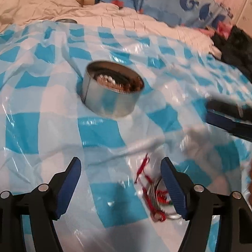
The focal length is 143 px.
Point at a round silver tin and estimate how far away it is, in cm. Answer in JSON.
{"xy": [114, 90], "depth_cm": 18.8}
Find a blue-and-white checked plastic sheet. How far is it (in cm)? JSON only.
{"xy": [23, 130], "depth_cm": 15.6}
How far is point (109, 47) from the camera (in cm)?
34.6
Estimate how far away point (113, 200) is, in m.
0.143
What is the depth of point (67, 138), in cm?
16.5
